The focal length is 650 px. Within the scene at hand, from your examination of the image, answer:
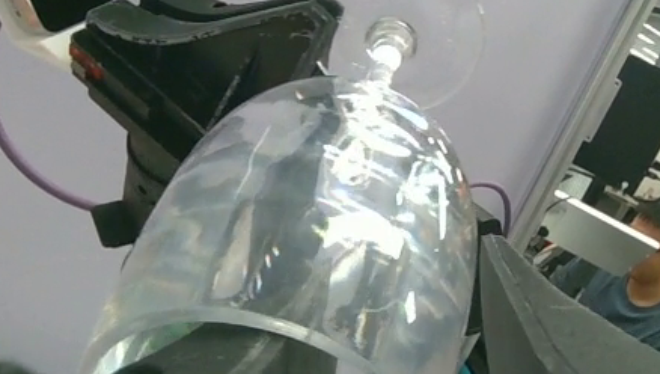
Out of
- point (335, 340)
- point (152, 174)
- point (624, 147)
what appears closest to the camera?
point (335, 340)

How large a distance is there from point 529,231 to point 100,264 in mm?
585

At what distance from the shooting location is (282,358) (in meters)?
0.084

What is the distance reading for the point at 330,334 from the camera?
10.0 centimetres

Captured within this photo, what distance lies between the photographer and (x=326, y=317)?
3.97 inches

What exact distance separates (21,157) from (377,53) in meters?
0.561

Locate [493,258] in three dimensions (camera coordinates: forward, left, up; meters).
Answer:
(0.123, -0.032, -0.014)

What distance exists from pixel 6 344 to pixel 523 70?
0.745 meters

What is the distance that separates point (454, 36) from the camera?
0.901ft

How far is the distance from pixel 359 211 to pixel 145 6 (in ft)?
0.792

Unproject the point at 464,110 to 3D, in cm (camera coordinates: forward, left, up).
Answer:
(86.8, -18.6, 10.4)

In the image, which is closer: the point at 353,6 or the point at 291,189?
the point at 291,189

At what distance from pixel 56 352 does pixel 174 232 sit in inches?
33.17

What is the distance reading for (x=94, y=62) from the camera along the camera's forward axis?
29.9 centimetres

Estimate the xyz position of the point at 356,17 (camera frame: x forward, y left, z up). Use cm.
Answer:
(26.6, -1.1, 7.0)

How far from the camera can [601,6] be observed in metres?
0.851

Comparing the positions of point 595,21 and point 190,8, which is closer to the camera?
point 190,8

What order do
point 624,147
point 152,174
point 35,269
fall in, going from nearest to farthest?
point 152,174 < point 35,269 < point 624,147

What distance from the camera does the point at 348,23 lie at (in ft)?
0.877

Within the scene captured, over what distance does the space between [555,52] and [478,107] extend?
0.440 feet

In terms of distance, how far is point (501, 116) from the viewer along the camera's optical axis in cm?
88.1

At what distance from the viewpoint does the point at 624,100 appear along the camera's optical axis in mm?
974

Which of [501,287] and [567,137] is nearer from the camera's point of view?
[501,287]
